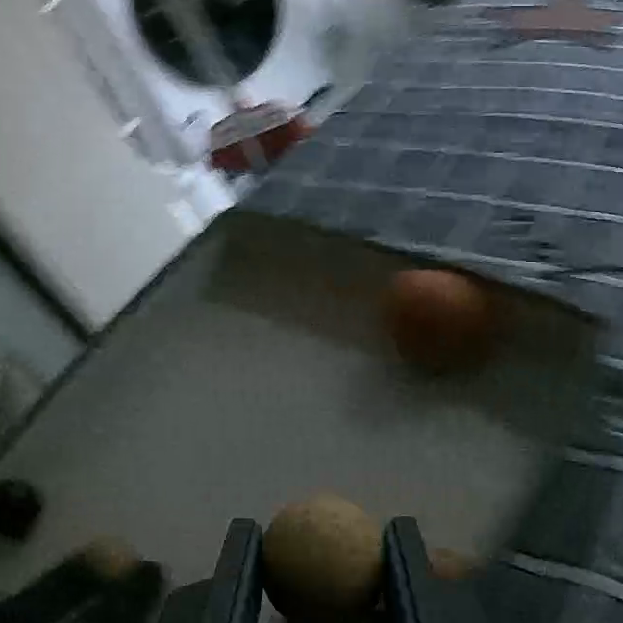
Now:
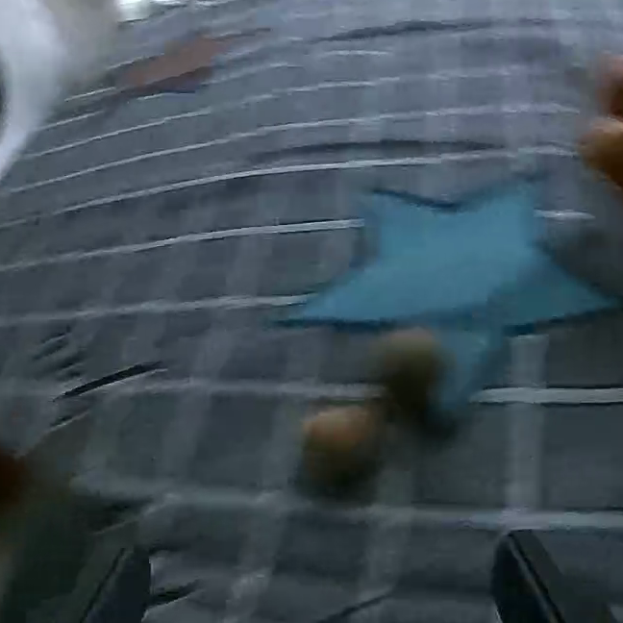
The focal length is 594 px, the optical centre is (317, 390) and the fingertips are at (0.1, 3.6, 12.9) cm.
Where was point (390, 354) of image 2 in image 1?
out of view
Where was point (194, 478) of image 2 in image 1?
out of view
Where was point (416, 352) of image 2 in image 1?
out of view
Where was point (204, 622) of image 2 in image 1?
out of view
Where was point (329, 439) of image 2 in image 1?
out of view
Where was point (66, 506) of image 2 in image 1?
[573, 371]
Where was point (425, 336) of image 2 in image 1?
out of view
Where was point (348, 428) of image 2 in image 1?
out of view
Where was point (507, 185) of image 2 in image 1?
out of view
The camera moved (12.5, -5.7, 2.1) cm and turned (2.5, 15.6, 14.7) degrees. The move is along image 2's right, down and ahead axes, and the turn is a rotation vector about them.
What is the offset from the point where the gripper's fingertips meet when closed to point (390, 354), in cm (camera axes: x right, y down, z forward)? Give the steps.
Same point in image 1: out of view, so can't triangulate
Estimated depth: about 18.3 cm
Right of the camera = (x - centre x) * depth / focal length = (390 - 317) * 18.3 / 594 = 2.2 cm
Down from the camera = (y - centre y) * depth / focal length = (354 - 390) * 18.3 / 594 = -1.1 cm
From the fingertips = (right, down, depth) - fingertips = (2.2, -1.1, 18.3) - (0.1, 3.6, 12.9) = (2.1, -4.7, 5.4) cm
Would closing now pinch that exact spot? no
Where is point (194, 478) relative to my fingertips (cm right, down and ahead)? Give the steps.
Same point in image 1: out of view, so can't triangulate
Estimated depth: about 20.2 cm
Right of the camera: about -4.3 cm
Down from the camera: about 3.1 cm
From the fingertips = (right, down, depth) - fingertips = (-4.3, 3.1, 20.2) - (0.1, 3.6, 12.9) = (-4.4, -0.5, 7.3) cm
Would closing now pinch that exact spot? no
